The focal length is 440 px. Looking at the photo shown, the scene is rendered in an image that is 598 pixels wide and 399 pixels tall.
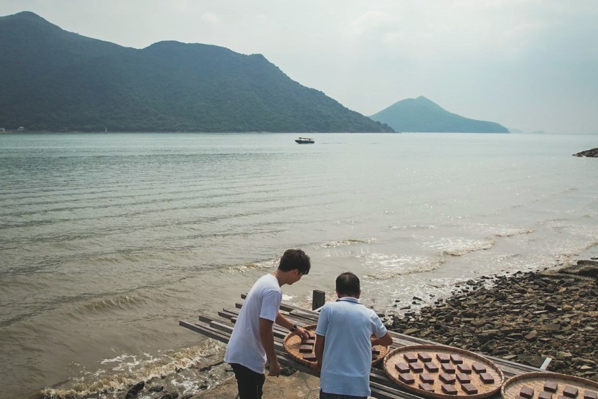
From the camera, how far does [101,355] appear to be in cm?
963

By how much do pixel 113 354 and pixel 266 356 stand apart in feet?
19.9

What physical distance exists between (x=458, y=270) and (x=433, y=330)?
6337 millimetres

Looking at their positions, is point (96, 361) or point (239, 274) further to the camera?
point (239, 274)

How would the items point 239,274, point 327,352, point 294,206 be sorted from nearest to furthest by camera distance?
point 327,352, point 239,274, point 294,206

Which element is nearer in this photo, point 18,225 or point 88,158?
point 18,225

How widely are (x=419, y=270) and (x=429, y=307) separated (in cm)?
408

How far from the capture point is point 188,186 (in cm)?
3704

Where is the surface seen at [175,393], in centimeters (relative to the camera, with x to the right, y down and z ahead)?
(-216, 338, 783)

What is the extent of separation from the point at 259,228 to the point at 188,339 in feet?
38.9

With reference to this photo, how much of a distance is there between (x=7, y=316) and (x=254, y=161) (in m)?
55.2

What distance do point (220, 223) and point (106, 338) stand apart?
41.5 feet

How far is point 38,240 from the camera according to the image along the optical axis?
18.8 meters

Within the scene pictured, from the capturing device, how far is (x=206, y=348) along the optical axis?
31.8 ft

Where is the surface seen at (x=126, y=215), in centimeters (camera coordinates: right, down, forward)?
(-948, 86, 2458)

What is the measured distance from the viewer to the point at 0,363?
9.34 metres

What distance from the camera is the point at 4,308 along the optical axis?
12.2 meters

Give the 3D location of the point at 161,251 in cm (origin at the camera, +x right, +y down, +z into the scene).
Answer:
(-543, 205, 1769)

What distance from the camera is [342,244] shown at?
1948cm

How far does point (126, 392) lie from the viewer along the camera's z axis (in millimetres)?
8001

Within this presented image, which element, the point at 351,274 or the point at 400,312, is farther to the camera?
the point at 400,312

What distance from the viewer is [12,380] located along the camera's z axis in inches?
341

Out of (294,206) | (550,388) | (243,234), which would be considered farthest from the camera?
(294,206)
